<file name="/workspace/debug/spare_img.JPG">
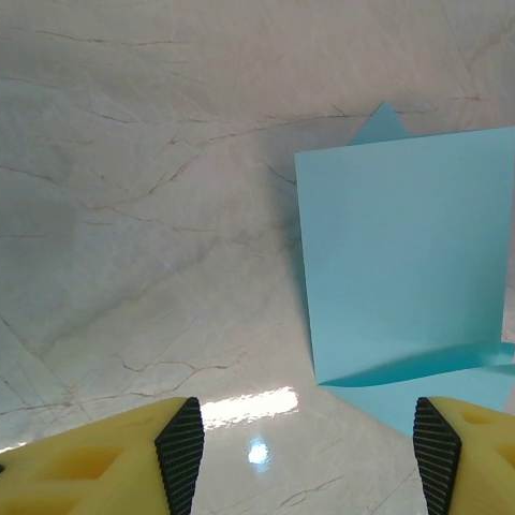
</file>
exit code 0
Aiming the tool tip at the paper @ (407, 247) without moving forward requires 4.2 cm right and 0.1 cm up.
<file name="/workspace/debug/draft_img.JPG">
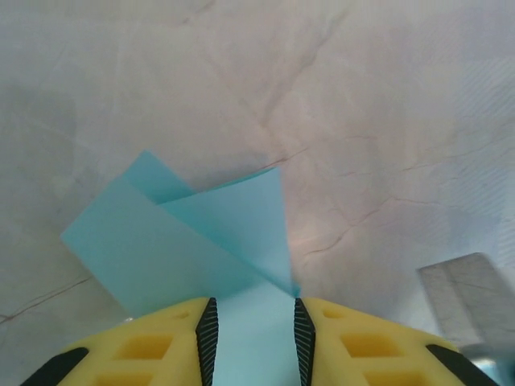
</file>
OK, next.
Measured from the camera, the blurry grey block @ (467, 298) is 9.6 cm away.
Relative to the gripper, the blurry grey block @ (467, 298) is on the right.
